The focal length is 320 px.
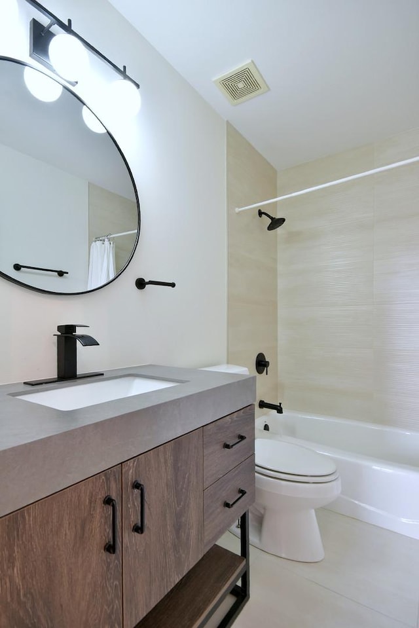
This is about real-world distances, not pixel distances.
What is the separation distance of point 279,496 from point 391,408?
50.7 inches

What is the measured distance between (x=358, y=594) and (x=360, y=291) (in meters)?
1.80

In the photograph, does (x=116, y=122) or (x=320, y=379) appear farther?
(x=320, y=379)

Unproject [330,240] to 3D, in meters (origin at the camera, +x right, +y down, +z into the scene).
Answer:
(0.97, -0.58, 2.53)

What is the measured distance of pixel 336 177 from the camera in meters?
2.54

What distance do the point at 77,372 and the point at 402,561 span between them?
167cm

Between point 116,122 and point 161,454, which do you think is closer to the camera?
point 161,454

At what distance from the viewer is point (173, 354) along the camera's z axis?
1.62 m

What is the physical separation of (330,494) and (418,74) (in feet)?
7.31

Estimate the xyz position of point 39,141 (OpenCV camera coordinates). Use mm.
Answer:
(-583, -593, 1093)

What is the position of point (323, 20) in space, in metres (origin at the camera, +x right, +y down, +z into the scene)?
(0.51, -1.32, 1.43)

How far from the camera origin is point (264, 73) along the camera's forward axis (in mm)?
1719

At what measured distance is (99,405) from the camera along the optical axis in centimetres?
73

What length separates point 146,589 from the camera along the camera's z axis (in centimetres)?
74

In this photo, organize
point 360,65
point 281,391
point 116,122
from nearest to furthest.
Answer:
point 116,122, point 360,65, point 281,391

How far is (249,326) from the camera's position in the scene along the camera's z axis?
2326mm

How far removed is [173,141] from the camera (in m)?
1.66

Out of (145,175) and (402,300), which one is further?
(402,300)

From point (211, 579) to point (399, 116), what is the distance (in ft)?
9.01

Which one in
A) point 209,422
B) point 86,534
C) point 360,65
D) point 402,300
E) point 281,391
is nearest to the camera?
point 86,534

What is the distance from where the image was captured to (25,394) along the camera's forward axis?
2.96ft

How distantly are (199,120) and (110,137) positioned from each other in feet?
2.54

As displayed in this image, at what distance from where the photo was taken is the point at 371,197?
237 cm
